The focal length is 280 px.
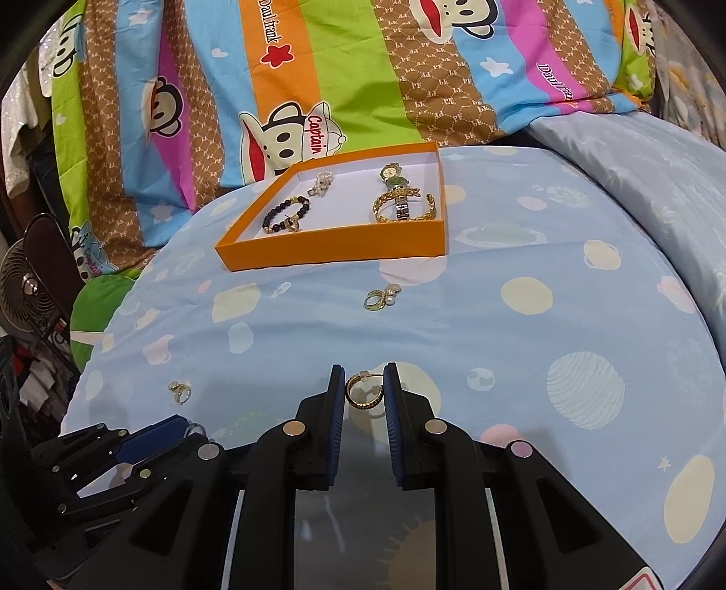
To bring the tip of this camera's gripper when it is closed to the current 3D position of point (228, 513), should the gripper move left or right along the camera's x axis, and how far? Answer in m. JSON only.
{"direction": "left", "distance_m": 0.040}

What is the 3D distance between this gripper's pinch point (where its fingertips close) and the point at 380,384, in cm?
1.8

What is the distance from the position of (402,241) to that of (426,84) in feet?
1.33

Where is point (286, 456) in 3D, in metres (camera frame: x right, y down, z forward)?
(-0.022, 0.041, 0.067)

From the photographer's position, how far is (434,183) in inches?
11.20

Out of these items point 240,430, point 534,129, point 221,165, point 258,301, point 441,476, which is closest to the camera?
point 441,476

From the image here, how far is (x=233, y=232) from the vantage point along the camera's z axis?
262 mm

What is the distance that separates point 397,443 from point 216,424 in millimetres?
131

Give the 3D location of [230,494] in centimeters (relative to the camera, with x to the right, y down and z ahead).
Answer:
(-3.9, 5.5, 6.1)

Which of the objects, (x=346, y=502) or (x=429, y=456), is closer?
(x=429, y=456)

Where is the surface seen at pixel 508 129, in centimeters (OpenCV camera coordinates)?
(23.3, -28.6, 34.4)

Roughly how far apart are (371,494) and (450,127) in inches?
19.65

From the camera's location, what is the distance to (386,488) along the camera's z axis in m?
0.11

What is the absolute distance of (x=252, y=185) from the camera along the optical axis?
1.469ft

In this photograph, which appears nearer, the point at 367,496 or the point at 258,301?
the point at 367,496

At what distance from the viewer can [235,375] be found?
0.568ft

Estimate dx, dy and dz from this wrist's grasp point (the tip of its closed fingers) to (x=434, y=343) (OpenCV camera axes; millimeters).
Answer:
(38, -15, 24)

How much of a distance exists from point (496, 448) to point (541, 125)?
0.46 meters

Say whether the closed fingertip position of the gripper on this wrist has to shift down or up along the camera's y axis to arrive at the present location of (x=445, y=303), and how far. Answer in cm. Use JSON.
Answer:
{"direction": "up", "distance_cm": 3.8}

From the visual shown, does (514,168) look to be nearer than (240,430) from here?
No

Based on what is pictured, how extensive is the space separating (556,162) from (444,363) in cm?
34.0

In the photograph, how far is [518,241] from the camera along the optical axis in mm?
191

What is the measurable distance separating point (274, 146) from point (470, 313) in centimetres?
47.7

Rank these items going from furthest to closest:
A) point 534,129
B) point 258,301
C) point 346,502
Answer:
point 534,129 > point 258,301 > point 346,502

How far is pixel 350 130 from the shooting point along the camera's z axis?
449 millimetres

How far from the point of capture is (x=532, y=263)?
0.17 metres

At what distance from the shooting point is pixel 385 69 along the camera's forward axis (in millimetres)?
381
